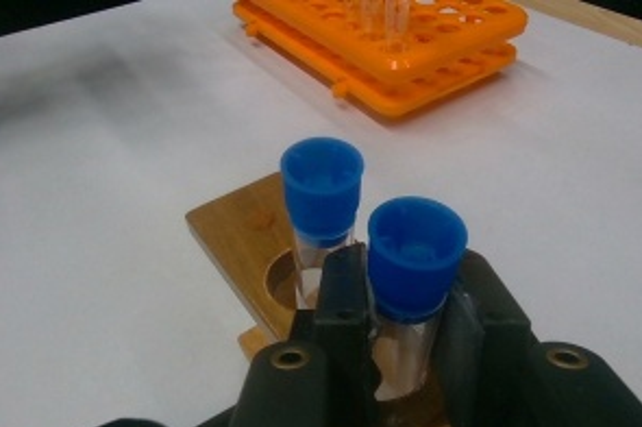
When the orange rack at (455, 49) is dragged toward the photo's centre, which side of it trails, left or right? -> right
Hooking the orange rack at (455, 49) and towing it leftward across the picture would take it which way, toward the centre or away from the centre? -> toward the centre
